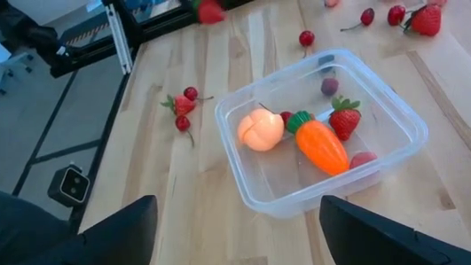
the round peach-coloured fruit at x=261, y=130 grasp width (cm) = 5
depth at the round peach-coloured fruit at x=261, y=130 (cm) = 34
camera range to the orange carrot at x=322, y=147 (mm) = 301
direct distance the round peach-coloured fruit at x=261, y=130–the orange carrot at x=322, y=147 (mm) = 72
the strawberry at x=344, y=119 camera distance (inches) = 12
